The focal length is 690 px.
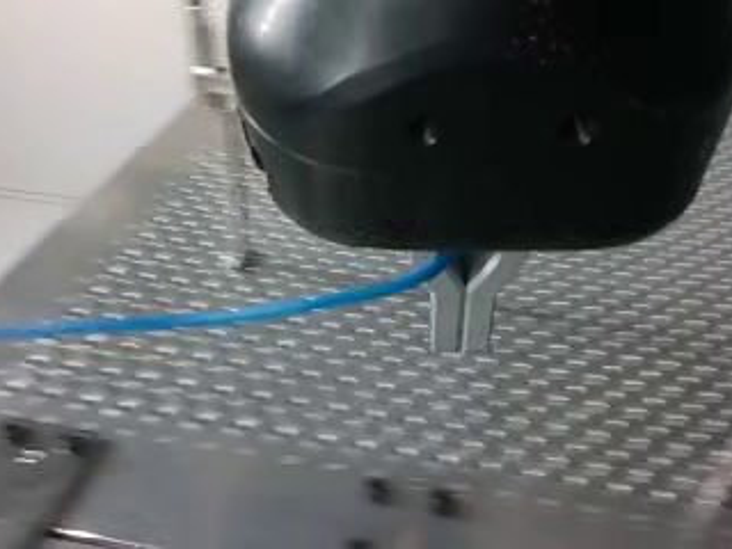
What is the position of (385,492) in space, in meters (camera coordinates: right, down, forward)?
(0.009, 0.098, 0.309)

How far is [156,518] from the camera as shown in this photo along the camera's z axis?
29.9 cm

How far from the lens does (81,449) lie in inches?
12.71

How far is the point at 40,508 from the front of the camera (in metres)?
0.298

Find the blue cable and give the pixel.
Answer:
(200, 316)

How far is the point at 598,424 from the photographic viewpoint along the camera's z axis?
0.343m

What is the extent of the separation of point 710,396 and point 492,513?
0.473 feet

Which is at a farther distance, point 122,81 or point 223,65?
point 122,81

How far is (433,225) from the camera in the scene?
9.2cm

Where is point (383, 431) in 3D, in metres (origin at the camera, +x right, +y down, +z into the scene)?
(0.008, 0.076, 0.337)

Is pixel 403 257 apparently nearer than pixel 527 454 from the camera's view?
No

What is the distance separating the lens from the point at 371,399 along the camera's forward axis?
355mm

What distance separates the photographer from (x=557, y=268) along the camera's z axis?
44.7 centimetres

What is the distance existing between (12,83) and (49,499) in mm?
1543

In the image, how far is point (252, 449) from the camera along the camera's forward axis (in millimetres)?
328

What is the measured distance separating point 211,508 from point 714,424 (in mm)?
248

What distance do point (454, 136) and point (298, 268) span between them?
14.46 inches
